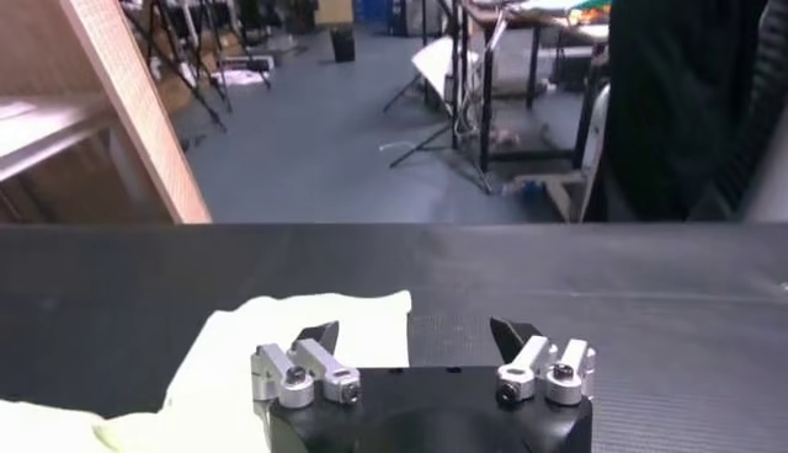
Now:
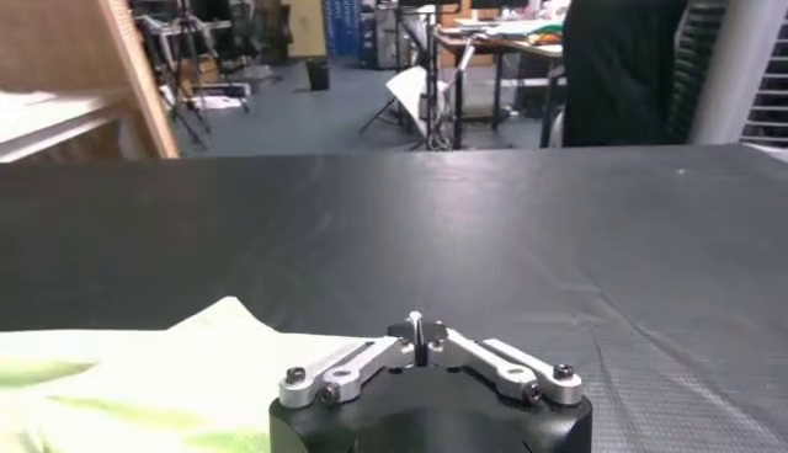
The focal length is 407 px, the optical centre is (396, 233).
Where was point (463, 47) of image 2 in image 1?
[494, 22]
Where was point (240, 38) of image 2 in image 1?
[264, 7]
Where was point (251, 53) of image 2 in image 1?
[276, 23]
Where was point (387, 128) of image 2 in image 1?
[412, 106]
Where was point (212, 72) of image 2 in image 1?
[235, 45]
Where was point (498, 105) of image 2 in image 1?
[533, 79]
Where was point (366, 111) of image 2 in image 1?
[391, 85]
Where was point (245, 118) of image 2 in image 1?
[267, 96]
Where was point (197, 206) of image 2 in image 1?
[103, 327]
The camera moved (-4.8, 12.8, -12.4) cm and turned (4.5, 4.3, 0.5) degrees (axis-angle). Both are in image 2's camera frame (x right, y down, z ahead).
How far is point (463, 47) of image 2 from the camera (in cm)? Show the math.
In image 1: (494, 22)
Lens distortion: small
Without the rotation = (494, 22) rotated by (-4.5, -4.3, -0.5) degrees = (458, 63)
Shift in y = 63 - 47 = 16 px
Pixels from centre = 63 - 233 = -170 px
Depth = (focal length * move down - pixels from centre * move ahead) / shift = (407 * 12.8 - (-170) * (-12.4)) / 16 = (5209.6 - 2108) / 16 = 3101.6 / 16 = 193.8 cm
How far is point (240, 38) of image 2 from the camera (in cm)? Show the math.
In image 1: (264, 7)
Lens distortion: small
Without the rotation = (264, 7) rotated by (-4.5, -4.3, -0.5) degrees = (234, 43)
Shift in x = 234 - 240 = -6 px, too small to triangulate
Depth by eye ≈ 584.9 cm
